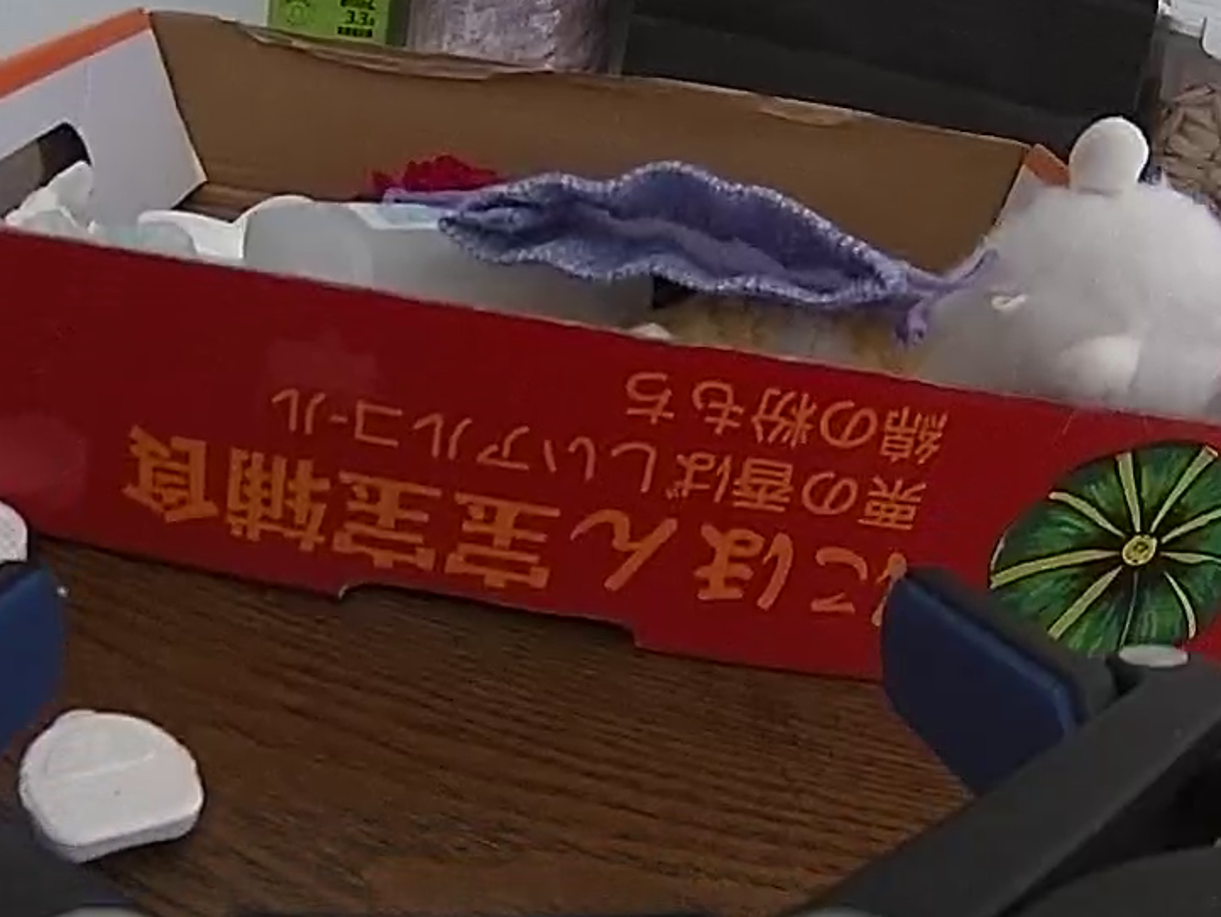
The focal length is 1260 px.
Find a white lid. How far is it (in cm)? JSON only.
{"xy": [107, 782], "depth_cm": 17.8}
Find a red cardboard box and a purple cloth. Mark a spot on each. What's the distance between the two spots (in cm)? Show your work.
Red cardboard box: at (509, 461), depth: about 22.8 cm
Purple cloth: at (645, 224), depth: about 23.1 cm
Offset in the image plane: about 5.0 cm
Depth offset = 23.1 - 22.8 = 0.3 cm
Distance = sqrt(offset in the image plane^2 + depth offset^2) = sqrt(5.0^2 + 0.3^2) = 5.0 cm
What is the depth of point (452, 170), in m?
0.41
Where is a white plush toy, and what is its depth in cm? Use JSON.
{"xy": [1135, 291], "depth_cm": 20.0}
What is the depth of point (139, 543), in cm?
24.9
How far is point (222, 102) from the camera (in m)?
0.45
